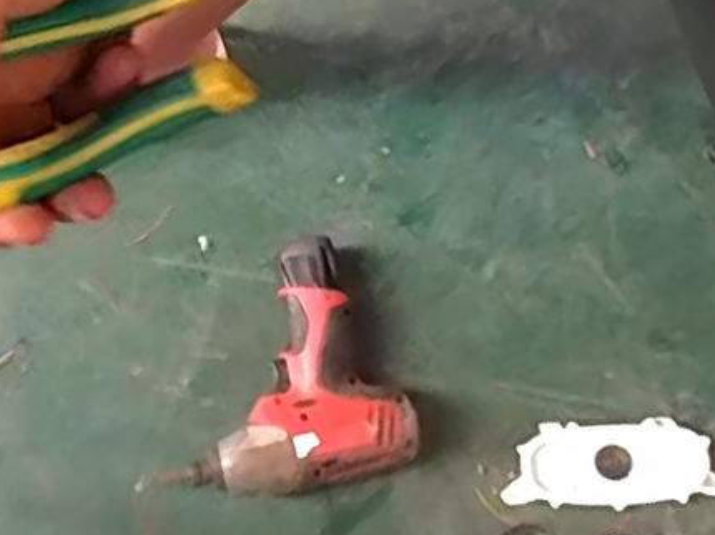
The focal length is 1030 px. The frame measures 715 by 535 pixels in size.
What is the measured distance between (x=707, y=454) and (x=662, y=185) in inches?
8.14

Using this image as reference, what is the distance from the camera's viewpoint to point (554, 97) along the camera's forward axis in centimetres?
86.0

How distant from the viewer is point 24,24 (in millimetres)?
257

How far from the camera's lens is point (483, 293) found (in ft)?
2.65

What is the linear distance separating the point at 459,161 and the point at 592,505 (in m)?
0.27

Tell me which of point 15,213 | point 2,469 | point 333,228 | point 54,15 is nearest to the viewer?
point 54,15

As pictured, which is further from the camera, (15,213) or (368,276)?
(368,276)

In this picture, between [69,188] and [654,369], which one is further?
[654,369]

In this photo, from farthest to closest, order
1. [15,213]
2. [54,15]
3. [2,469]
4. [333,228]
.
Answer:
[333,228], [2,469], [15,213], [54,15]

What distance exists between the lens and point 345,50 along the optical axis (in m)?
0.86

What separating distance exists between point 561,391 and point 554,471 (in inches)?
2.41

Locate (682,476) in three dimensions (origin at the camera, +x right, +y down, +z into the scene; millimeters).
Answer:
(223, 144, 767)

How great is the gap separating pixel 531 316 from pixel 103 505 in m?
0.35

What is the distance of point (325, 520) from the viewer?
75.8 centimetres

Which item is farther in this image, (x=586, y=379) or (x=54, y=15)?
(x=586, y=379)

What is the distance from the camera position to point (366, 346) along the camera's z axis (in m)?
0.78

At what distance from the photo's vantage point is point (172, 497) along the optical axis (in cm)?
74.7

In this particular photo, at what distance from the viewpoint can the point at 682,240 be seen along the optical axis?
83.0 cm

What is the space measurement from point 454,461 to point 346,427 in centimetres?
9.5

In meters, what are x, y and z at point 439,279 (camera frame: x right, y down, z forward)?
(0.062, 0.009, 0.810)

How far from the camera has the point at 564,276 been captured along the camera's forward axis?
0.82 m

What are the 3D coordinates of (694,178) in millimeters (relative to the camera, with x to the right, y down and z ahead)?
(260, -71, 843)

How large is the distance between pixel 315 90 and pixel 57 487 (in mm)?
376
